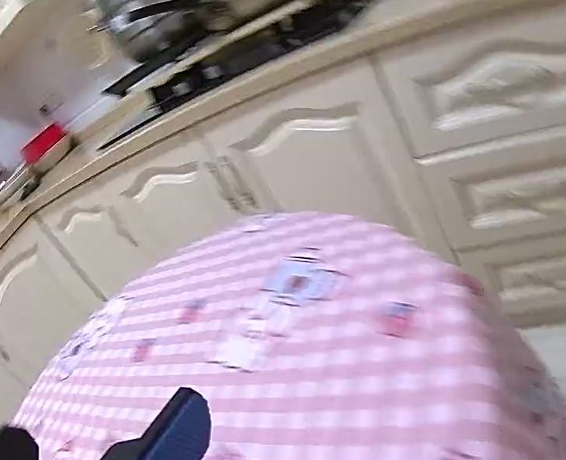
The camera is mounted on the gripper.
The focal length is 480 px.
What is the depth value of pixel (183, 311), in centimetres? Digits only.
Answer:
47.2
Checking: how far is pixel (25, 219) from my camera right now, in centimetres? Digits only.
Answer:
141.5
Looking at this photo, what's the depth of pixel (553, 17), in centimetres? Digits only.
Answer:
58.7
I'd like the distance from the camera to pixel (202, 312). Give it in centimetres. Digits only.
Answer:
45.2
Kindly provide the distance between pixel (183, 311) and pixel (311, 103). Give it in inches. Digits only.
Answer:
20.1
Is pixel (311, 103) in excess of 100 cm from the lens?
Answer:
no
